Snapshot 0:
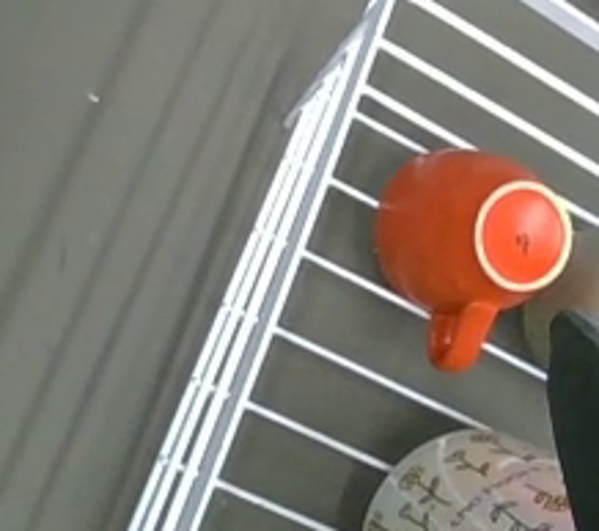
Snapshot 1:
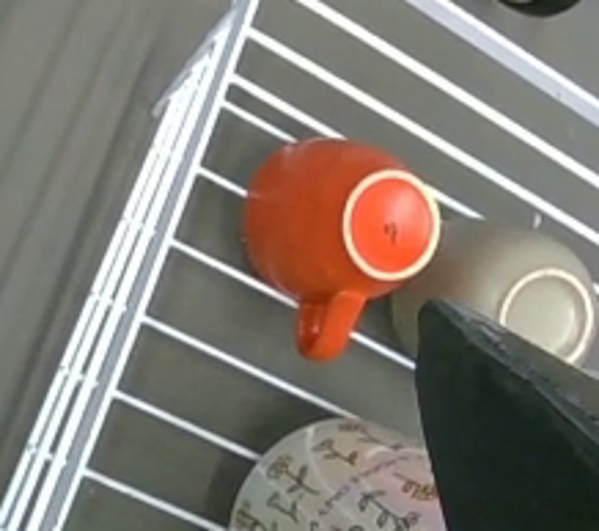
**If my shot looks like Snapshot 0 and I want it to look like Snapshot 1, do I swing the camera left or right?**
Right

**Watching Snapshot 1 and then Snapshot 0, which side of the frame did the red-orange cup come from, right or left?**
Left

